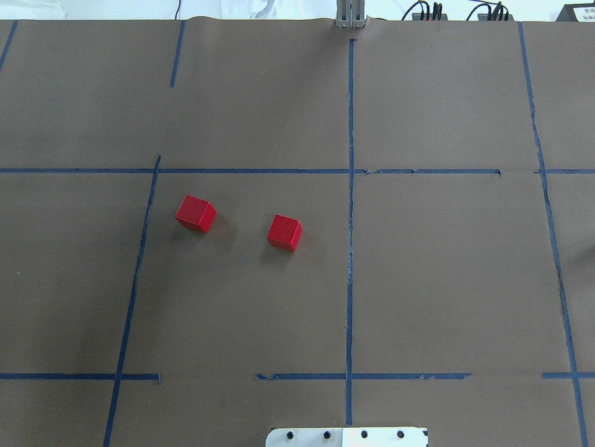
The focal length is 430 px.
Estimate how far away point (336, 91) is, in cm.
97.0
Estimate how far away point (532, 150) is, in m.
0.92
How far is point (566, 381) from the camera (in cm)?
75.6
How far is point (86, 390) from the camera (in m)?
0.74
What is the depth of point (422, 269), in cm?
82.3
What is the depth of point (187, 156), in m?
0.90
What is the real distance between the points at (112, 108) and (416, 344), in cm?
80.8
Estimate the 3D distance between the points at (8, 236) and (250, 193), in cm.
46.7
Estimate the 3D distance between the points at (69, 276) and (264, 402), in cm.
44.1
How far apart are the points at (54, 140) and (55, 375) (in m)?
0.48
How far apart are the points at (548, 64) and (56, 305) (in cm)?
113.4
